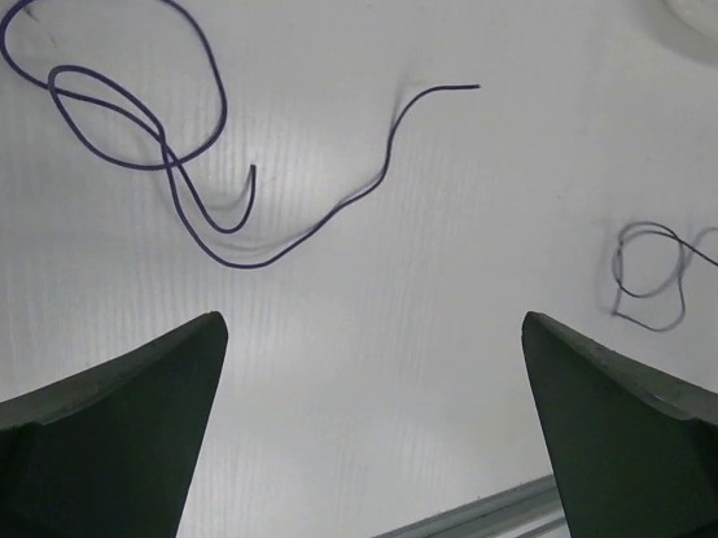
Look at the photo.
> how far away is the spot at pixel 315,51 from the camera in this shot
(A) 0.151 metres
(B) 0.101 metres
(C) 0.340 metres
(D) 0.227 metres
(D)
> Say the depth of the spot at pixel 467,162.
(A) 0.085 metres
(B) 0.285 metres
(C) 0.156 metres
(B)
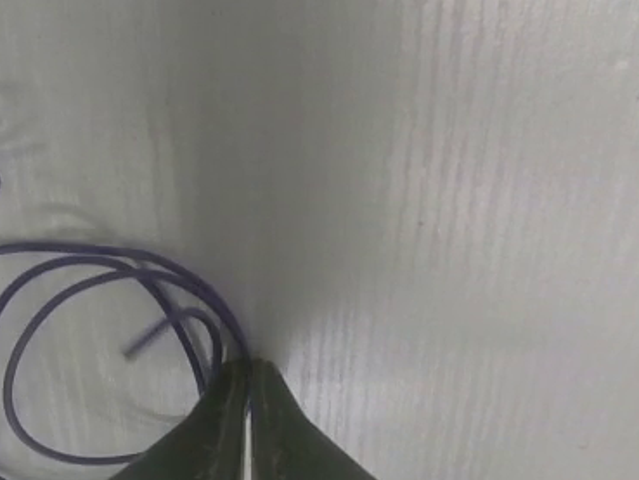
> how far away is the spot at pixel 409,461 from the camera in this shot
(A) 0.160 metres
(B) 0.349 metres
(A)
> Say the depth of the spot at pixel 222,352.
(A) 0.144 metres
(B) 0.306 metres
(A)
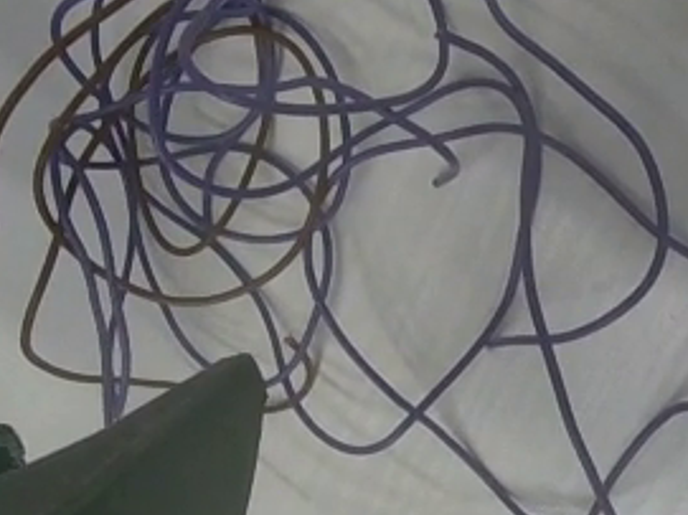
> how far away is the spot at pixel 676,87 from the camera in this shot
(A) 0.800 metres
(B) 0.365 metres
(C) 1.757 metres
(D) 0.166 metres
(D)
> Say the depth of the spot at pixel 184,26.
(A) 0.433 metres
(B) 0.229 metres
(B)
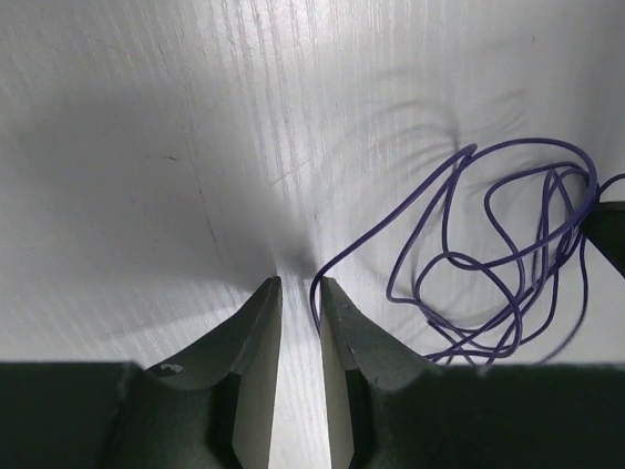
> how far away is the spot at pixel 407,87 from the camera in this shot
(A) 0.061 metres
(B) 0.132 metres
(B)
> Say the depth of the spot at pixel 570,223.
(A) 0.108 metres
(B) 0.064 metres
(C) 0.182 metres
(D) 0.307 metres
(C)
